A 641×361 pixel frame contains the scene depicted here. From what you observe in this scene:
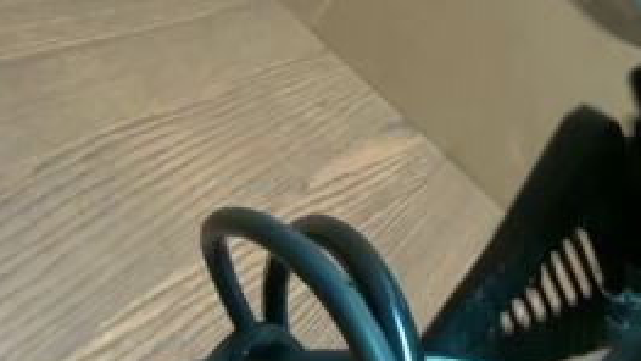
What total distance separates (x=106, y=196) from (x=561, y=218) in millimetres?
438

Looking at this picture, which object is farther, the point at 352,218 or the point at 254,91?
the point at 254,91

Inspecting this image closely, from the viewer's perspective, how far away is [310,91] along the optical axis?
2.772 feet

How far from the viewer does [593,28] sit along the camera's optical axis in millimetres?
798

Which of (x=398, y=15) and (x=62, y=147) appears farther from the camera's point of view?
(x=398, y=15)

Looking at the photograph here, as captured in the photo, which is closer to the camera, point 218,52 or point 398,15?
point 218,52

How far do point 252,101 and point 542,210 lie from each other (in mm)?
600

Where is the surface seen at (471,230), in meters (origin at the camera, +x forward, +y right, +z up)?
(0.835, 0.163, -0.053)

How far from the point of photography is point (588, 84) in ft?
2.680

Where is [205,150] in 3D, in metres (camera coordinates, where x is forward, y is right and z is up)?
(0.672, -0.092, 0.025)

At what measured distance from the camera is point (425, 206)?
2.671 ft

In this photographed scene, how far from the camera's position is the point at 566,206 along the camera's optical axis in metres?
0.183

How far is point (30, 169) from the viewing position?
550 mm

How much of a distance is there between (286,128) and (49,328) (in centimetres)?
34.3

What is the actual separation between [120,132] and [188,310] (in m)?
0.163

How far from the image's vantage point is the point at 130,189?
59.2cm

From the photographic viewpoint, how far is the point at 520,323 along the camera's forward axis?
0.195 metres

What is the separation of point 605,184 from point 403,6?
0.731m

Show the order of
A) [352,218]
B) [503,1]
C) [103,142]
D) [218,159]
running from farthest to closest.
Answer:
1. [503,1]
2. [352,218]
3. [218,159]
4. [103,142]

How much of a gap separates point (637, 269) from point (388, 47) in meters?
0.741

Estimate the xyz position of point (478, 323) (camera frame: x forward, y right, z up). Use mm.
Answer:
(185, 38, -34)

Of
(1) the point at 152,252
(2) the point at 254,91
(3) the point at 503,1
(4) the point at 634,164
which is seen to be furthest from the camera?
(3) the point at 503,1

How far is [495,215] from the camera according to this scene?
0.887 meters
